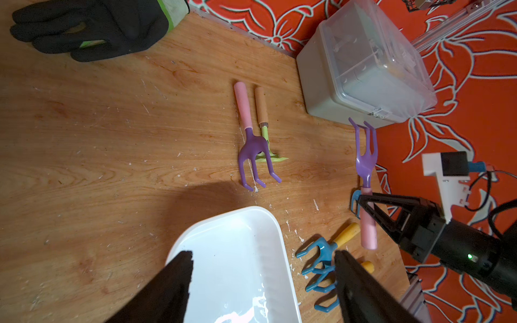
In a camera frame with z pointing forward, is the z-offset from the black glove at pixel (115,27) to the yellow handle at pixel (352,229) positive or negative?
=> Positive
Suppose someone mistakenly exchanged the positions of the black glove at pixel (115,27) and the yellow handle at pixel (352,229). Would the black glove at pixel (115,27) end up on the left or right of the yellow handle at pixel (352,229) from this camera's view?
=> Right
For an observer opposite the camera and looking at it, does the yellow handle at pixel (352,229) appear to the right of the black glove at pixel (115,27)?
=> No
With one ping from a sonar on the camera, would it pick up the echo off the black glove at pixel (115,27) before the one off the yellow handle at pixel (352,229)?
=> Yes
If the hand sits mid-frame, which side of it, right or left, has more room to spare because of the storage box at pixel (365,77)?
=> Left
